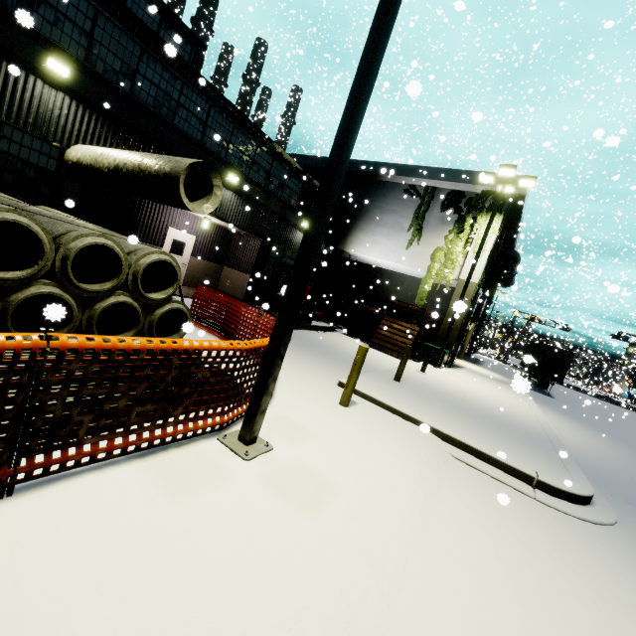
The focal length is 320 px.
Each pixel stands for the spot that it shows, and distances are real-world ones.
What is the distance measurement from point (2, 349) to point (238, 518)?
7.19ft

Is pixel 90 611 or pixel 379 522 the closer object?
pixel 90 611

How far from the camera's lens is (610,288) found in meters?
3.55

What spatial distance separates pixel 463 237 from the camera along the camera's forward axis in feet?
59.6

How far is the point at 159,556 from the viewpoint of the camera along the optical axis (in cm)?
225

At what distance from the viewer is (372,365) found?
12055mm

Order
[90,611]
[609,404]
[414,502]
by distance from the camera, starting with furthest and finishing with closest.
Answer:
1. [609,404]
2. [414,502]
3. [90,611]

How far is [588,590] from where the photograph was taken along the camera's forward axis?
361 centimetres

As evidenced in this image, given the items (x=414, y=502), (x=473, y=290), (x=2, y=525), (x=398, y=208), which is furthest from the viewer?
(x=398, y=208)

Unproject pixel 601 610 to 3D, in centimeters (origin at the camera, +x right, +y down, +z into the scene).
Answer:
(300, 310, 336)

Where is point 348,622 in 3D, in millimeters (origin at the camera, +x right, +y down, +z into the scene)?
(218, 2194, 2291)

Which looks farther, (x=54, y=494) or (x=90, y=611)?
(x=54, y=494)

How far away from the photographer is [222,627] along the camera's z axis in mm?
1946

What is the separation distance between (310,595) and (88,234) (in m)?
5.57

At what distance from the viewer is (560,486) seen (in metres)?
5.71

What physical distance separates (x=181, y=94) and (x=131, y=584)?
1341 cm

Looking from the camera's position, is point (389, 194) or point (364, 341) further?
point (389, 194)

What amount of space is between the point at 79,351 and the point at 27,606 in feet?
4.86

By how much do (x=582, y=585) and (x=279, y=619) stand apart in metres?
3.82

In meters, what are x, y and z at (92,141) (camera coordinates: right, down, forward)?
(-6.55, -5.13, 9.25)

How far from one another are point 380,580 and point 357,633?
0.55 m

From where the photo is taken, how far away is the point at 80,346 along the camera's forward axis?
2361mm

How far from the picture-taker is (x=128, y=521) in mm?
2445
